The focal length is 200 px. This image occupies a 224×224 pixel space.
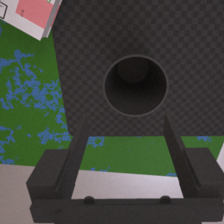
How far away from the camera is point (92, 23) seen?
33.1 centimetres

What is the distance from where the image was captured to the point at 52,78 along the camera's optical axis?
380 mm

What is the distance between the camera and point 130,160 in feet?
1.51

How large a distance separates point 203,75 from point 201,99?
5.0cm

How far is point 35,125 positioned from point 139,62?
0.25 m

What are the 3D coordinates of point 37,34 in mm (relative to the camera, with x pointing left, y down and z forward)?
(112, -117, 312)

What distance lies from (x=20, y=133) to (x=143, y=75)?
0.29m

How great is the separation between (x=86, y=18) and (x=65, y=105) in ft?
0.54

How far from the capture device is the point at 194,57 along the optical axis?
34.5 centimetres

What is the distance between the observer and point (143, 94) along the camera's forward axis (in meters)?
0.33

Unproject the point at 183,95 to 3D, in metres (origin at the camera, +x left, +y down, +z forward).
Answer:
(-0.137, -0.033, 0.378)

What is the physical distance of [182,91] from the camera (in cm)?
37.6

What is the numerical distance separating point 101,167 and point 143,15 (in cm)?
33.2

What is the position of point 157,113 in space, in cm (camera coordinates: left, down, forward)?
(-9.1, 0.3, 40.0)

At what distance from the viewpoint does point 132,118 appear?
0.41 meters

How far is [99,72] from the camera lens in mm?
369

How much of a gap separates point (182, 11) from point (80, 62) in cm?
18.8

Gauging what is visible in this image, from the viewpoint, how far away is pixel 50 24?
334 millimetres
